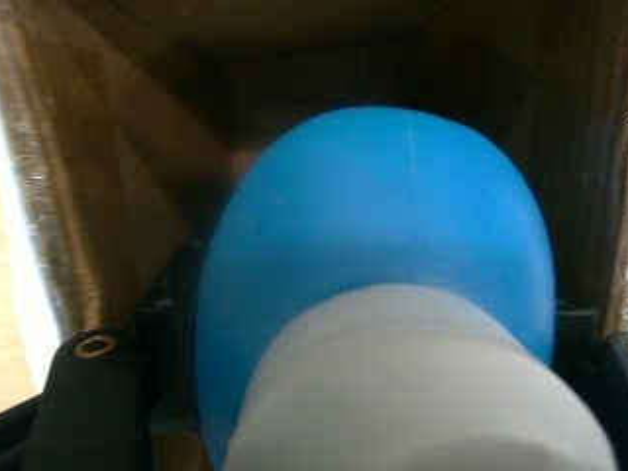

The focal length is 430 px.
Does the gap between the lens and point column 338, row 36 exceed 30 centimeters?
no
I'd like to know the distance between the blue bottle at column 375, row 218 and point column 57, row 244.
5.3 centimeters
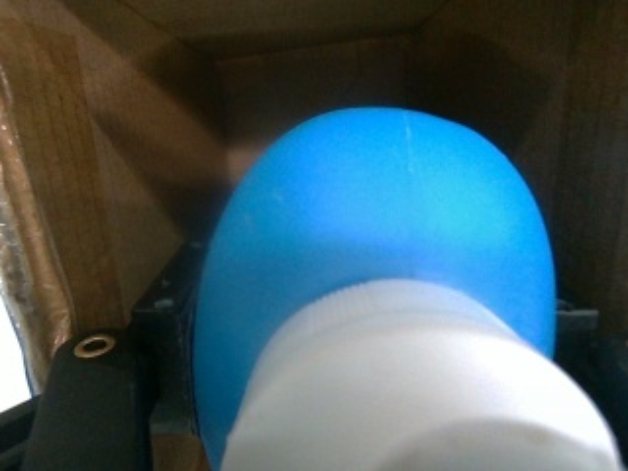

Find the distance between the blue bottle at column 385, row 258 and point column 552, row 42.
6.9 centimeters
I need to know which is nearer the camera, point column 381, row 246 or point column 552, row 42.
point column 381, row 246
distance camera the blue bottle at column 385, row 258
6.9 centimeters
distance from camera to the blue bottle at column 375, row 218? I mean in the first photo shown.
6.8 centimeters
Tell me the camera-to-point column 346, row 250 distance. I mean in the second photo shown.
6.9 centimeters
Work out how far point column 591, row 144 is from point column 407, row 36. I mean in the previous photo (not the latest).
14.3 centimeters
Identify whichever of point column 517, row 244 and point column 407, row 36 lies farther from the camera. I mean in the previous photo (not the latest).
point column 407, row 36
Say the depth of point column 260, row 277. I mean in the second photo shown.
7.1 centimeters
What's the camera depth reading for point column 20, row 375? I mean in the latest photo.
26.6 centimeters
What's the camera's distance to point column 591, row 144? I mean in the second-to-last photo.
7.7 centimeters
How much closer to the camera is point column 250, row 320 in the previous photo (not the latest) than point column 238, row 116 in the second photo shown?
14.3 centimeters
